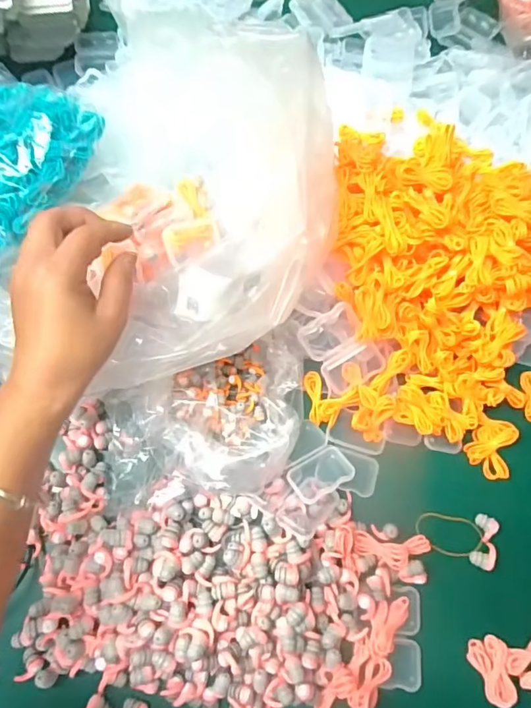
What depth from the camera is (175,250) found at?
40.6 centimetres

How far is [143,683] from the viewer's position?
0.39 meters

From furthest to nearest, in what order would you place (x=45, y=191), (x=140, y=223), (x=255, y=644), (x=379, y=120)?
(x=379, y=120) → (x=45, y=191) → (x=140, y=223) → (x=255, y=644)

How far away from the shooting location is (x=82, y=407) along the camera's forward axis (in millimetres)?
450

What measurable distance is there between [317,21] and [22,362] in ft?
1.90

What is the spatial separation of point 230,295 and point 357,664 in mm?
315

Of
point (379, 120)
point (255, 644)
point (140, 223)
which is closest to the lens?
point (255, 644)

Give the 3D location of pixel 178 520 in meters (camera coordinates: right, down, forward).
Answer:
(-0.073, 0.139, 0.402)

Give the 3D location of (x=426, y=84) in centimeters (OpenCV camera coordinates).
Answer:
(18.2, -30.4, 54.3)

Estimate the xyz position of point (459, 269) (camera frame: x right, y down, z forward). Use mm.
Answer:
(173, -75, 428)

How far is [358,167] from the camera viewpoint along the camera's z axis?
0.43m

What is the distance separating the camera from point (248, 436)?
1.414 ft

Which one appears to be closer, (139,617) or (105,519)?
(139,617)

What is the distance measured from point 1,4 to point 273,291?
451mm

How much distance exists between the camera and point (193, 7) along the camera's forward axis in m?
0.46

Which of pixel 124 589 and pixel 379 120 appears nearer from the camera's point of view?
pixel 124 589

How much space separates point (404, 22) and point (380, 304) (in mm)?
415

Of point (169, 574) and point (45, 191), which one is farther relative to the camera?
point (45, 191)

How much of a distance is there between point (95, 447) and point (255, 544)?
174 millimetres

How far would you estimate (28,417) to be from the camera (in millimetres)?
285

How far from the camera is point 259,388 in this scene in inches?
18.13

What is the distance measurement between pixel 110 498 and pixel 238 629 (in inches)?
6.17

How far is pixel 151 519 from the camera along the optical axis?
15.99 inches
